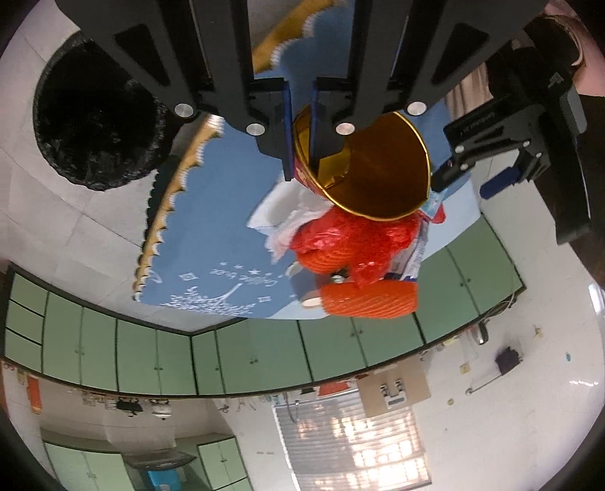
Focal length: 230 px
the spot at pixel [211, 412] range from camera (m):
2.24
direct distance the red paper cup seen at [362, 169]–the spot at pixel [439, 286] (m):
1.66
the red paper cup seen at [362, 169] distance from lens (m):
0.15
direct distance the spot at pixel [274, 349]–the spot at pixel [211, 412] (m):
1.76
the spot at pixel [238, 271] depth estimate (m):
0.37
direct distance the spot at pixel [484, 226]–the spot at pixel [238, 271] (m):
1.89
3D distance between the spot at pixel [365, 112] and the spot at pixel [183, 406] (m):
3.32
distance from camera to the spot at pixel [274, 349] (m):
1.79
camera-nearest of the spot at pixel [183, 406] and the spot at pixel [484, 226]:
spot at pixel [484, 226]
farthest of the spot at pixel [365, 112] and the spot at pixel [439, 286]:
spot at pixel [439, 286]
